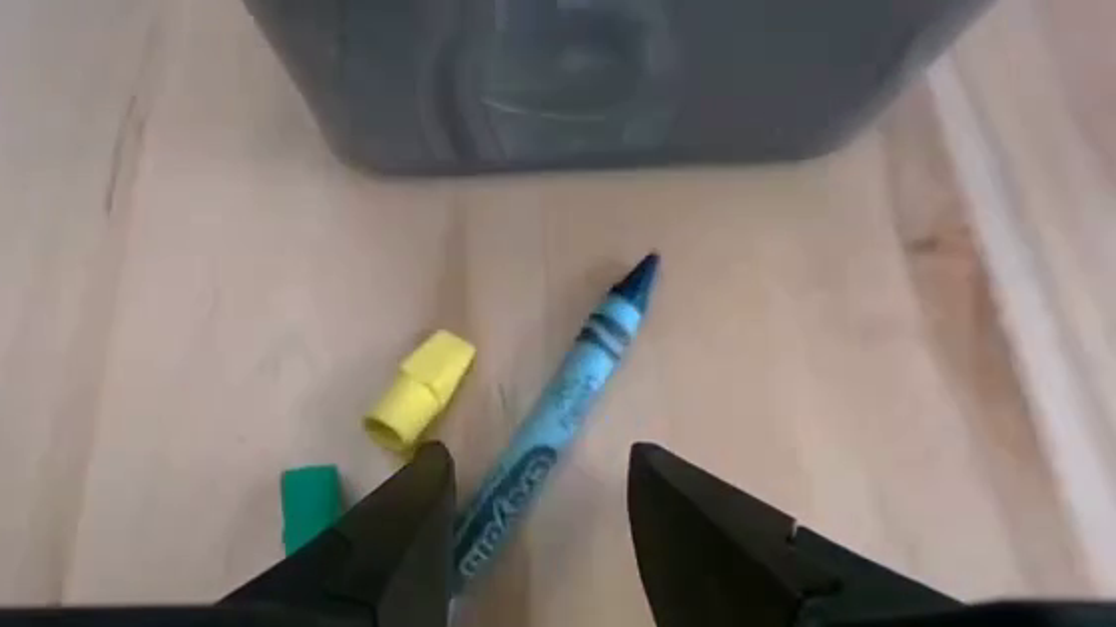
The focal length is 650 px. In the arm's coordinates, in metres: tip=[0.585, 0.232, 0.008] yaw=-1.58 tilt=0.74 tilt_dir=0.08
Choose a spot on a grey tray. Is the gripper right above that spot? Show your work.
Grey tray: pixel (615, 80)
Going straight down, the gripper lands at: (552, 472)
Error right in the image ≈ 0.012 m
Error up in the image ≈ 0.062 m
Image right, in the arm's axes = (cos(yaw), sin(yaw)) = (cos(-1.58), sin(-1.58)) = (-0.009, -1.000)
Image up, in the arm's axes = (-sin(yaw), cos(yaw)) = (1.000, -0.009)
Move = error right × image right + error up × image up = 0.012 × (-0.009, -1.000) + 0.062 × (1.000, -0.009) = (0.062, -0.013) m
New position = tip + move = (0.585, 0.232) + (0.062, -0.013) = (0.647, 0.219) m
Length of the move = √(0.062² + (-0.013)²) = 0.063 m
Lined up (within 0.02 m)? 0.063 ≥ 0.02, so no
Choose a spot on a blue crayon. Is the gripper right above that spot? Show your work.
Blue crayon: pixel (559, 418)
Going straight down, the gripper lands at: (552, 472)
Error right in the image ≈ 0.002 m
Error up in the image ≈ 0.009 m
Image right, in the arm's axes = (cos(yaw), sin(yaw)) = (cos(-1.58), sin(-1.58)) = (-0.009, -1.000)
Image up, in the arm's axes = (-sin(yaw), cos(yaw)) = (1.000, -0.009)
Move = error right × image right + error up × image up = 0.002 × (-0.009, -1.000) + 0.009 × (1.000, -0.009) = (0.009, -0.002) m
New position = tip + move = (0.585, 0.232) + (0.009, -0.002) = (0.594, 0.230) m
Length of the move = √(0.009² + (-0.002)²) = 0.009 m
Lined up (within 0.02 m)? 0.009 < 0.02, so yes
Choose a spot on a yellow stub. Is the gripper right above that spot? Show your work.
Yellow stub: pixel (420, 386)
Going straight down, the gripper lands at: (552, 472)
Error right in the image ≈ -0.023 m
Error up in the image ≈ 0.014 m
Image right, in the arm's axes = (cos(yaw), sin(yaw)) = (cos(-1.58), sin(-1.58)) = (-0.009, -1.000)
Image up, in the arm's axes = (-sin(yaw), cos(yaw)) = (1.000, -0.009)
Move = error right × image right + error up × image up = -0.023 × (-0.009, -1.000) + 0.014 × (1.000, -0.009) = (0.014, 0.023) m
New position = tip + move = (0.585, 0.232) + (0.014, 0.023) = (0.599, 0.255) m
Length of the move = √(0.014² + 0.023²) = 0.027 m
Lined up (within 0.02 m)? 0.027 ≥ 0.02, so no
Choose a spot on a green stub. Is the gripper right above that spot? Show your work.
Green stub: pixel (312, 506)
Going straight down, the gripper lands at: (552, 472)
Error right in the image ≈ -0.041 m
Error up in the image ≈ -0.006 m
Image right, in the arm's axes = (cos(yaw), sin(yaw)) = (cos(-1.58), sin(-1.58)) = (-0.009, -1.000)
Image up, in the arm's axes = (-sin(yaw), cos(yaw)) = (1.000, -0.009)
Move = error right × image right + error up × image up = -0.041 × (-0.009, -1.000) + (-0.006) × (1.000, -0.009) = (-0.006, 0.041) m
New position = tip + move = (0.585, 0.232) + (-0.006, 0.041) = (0.579, 0.273) m
Length of the move = √((-0.006)² + 0.041²) = 0.041 m
Lined up (within 0.02 m)? 0.041 ≥ 0.02, so no
